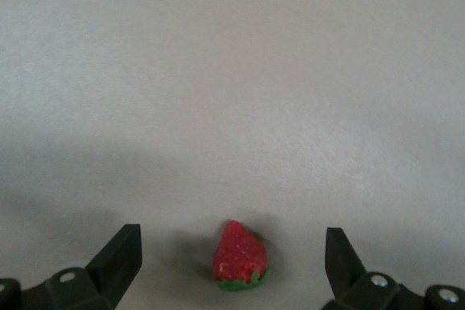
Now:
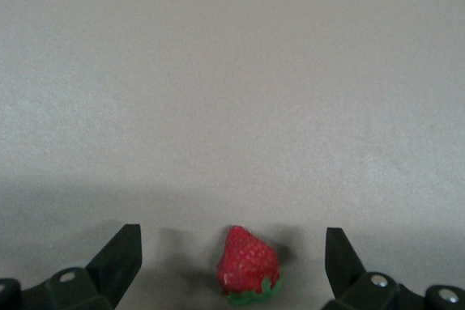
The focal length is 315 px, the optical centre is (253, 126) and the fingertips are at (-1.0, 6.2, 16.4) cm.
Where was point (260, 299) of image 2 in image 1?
[248, 288]
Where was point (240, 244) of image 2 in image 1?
[236, 238]
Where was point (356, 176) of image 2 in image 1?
[350, 179]
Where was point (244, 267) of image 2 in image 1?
[238, 259]
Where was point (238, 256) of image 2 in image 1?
[234, 250]
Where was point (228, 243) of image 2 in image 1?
[226, 236]
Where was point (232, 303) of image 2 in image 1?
[222, 288]
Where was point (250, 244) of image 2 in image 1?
[246, 239]
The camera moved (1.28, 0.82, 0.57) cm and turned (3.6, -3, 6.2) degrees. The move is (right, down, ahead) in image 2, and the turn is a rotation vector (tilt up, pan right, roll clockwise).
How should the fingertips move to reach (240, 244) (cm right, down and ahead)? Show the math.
Same point in image 1: (236, 238)
Lens distortion: small
Without the rotation = (236, 238) rotated by (-3.6, 3, -6.2) degrees = (266, 261)
Disparity in x = 266 − 240 = 26 px
Pixels from centre = 266 − 253 = 13 px
Depth = (focal length × move right − pixels from centre × move ahead) / disparity = (315 × 1.28 − 13 × 0.57) / 26 = (403.2 − 7.41) / 26 = 395.79 / 26 = 15.2 cm
Right of the camera = (x − centre x) × depth / focal length = (240 − 253) × 15.2 / 315 = -0.6 cm
Down from the camera = (y − centre y) × depth / focal length = (244 − 126) × 15.2 / 315 = 5.7 cm
From the fingertips = (right, down, depth) − fingertips = (-0.6, 5.7, 15.2) − (-1.0, 6.2, 16.4) = (0.4, -0.5, -1.2) cm
Would the fingertips close on that exact spot? yes
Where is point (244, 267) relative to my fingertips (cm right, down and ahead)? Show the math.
Same point in image 1: (238, 259)
Lens distortion: small
Without the rotation = (238, 259) rotated by (-3.6, 3, -6.2) degrees = (270, 283)
Disparity in x = 270 − 244 = 26 px
Pixels from centre = 270 − 253 = 17 px
Depth = (focal length × move right − pixels from centre × move ahead) / disparity = (315 × 1.28 − 17 × 0.57) / 26 = (403.2 − 9.69) / 26 = 393.51 / 26 = 15.1 cm
Right of the camera = (x − centre x) × depth / focal length = (244 − 253) × 15.1 / 315 = -0.4 cm
Down from the camera = (y − centre y) × depth / focal length = (267 − 126) × 15.1 / 315 = 6.8 cm
From the fingertips = (right, down, depth) − fingertips = (-0.4, 6.8, 15.1) − (-1.0, 6.2, 16.4) = (0.6, 0.6, -1.3) cm
Would the fingertips close on that exact spot? yes
